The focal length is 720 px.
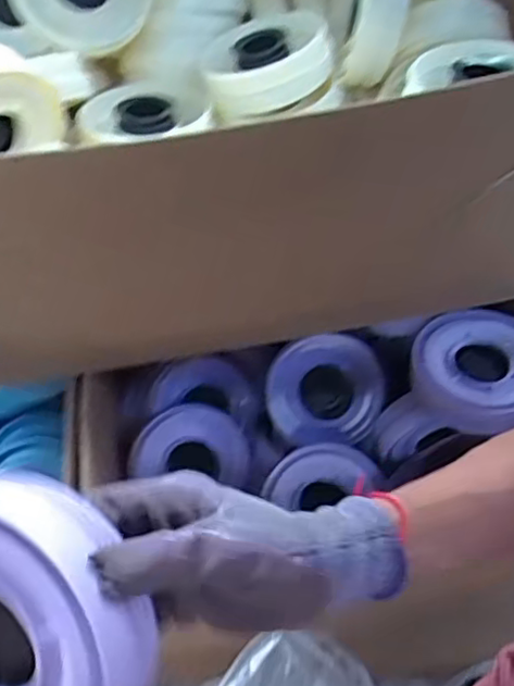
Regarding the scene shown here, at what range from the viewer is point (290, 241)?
613mm

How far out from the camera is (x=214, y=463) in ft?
2.745

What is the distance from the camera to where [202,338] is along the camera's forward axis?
2.243ft

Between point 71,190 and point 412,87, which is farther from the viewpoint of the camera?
point 412,87

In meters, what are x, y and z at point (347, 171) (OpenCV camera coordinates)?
(0.070, -0.132, 0.570)

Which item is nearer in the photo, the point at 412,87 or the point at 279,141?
the point at 279,141

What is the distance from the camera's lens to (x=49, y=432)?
2.704 feet

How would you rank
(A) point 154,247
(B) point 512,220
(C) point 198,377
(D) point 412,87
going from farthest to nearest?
(C) point 198,377 > (D) point 412,87 > (B) point 512,220 > (A) point 154,247

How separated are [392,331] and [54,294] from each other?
1.197 feet

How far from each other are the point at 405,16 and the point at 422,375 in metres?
0.350

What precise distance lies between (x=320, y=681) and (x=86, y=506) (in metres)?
0.248

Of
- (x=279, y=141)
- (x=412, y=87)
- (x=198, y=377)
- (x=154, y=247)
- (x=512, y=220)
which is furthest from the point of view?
(x=198, y=377)

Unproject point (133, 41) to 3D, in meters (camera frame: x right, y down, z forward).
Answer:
(-0.129, -0.311, 0.780)

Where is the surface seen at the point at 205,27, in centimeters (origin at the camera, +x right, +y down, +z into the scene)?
(-5.2, -32.4, 77.5)

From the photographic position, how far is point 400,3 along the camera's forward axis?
72.6cm

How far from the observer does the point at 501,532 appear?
41.0 centimetres

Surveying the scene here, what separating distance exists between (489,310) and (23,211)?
1.500 feet

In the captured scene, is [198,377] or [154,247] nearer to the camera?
[154,247]

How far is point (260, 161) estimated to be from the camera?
1.791 feet

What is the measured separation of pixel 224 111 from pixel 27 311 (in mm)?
279

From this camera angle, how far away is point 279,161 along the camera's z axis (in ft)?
1.802

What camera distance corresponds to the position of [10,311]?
24.31 inches

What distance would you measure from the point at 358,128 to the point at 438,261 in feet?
0.584
